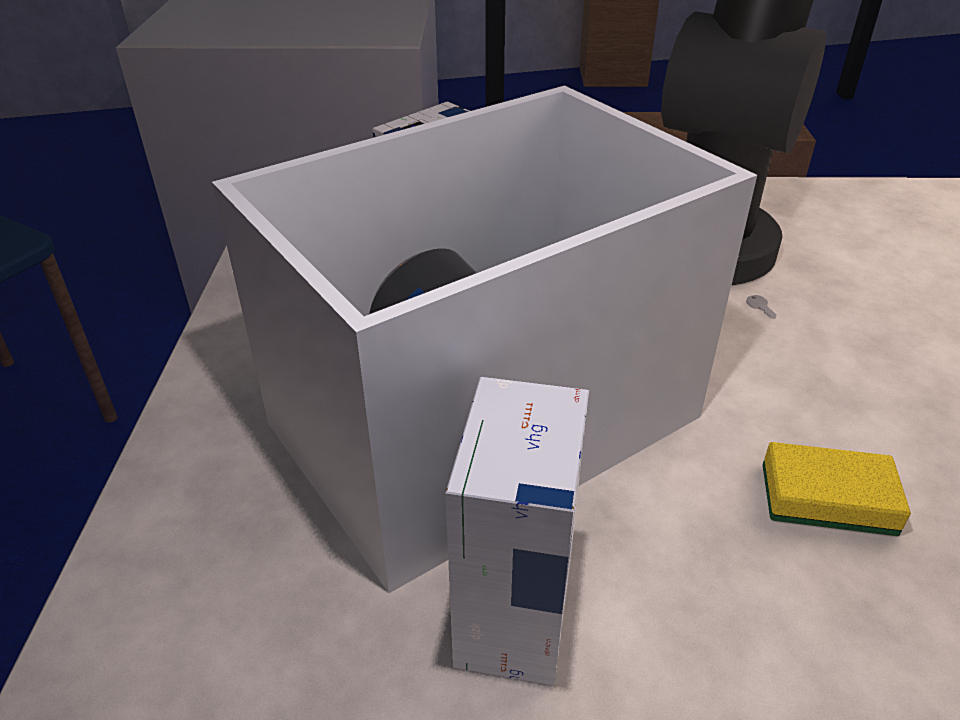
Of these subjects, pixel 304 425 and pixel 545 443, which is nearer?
pixel 545 443

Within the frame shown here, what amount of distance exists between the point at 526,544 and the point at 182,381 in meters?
0.423

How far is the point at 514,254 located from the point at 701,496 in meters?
0.265

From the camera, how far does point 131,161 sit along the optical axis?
2.843m

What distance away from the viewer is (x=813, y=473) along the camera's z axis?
0.585m

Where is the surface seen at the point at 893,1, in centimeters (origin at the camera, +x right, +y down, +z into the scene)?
(194.1, -168.3, 374.9)

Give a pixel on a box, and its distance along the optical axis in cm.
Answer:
(513, 526), 39.8 cm

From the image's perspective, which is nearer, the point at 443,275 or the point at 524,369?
the point at 524,369

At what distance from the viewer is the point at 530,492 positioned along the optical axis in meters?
0.392

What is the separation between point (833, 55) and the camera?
369.4 centimetres

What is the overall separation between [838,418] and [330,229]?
1.450ft

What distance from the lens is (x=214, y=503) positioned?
59.8 cm

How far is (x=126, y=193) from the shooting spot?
2.654 m

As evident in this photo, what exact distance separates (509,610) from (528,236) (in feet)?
1.208

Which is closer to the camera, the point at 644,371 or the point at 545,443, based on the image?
the point at 545,443

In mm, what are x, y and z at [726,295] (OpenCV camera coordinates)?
(182, -48, 589)

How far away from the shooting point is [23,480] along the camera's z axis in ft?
5.458

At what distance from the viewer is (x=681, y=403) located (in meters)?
0.637
